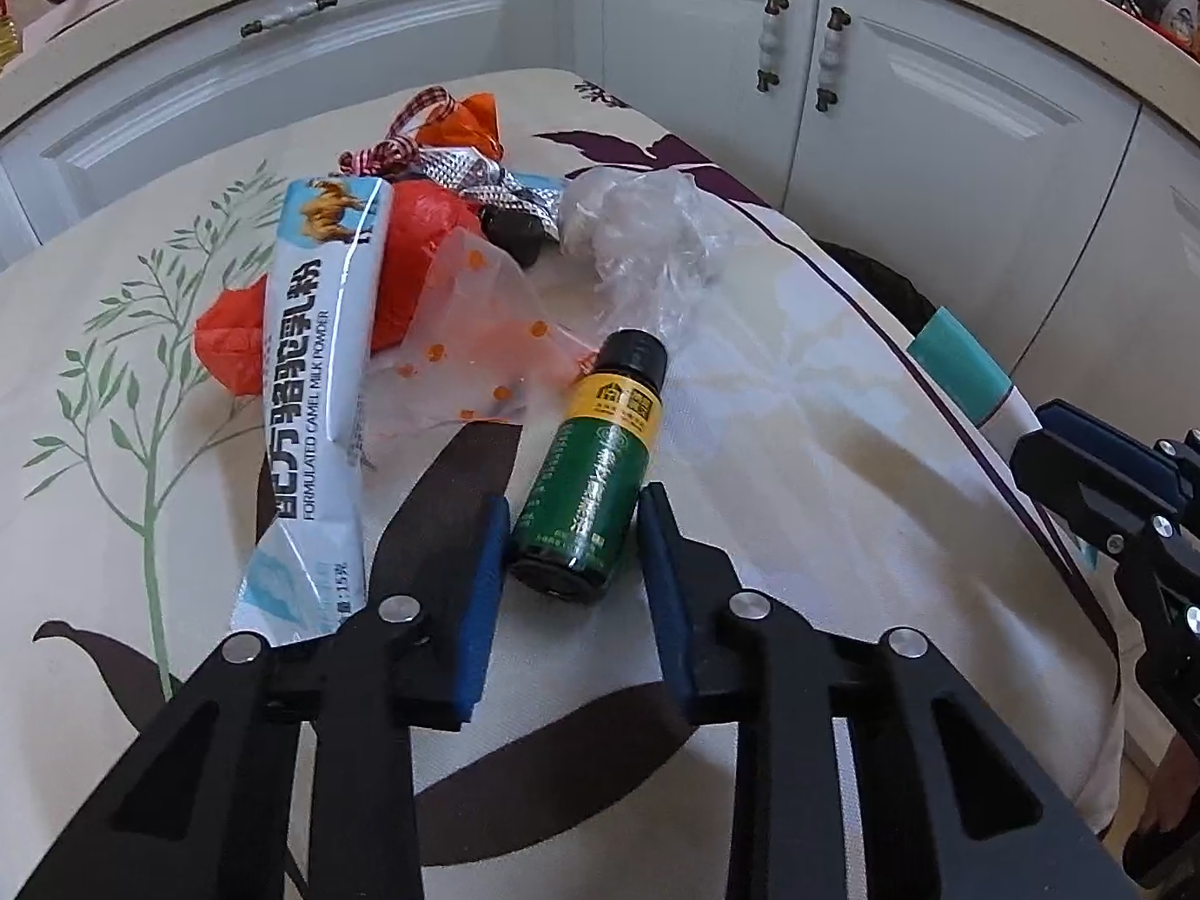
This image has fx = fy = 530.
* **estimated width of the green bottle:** 0.022 m
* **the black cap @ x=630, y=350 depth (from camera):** 0.137 m
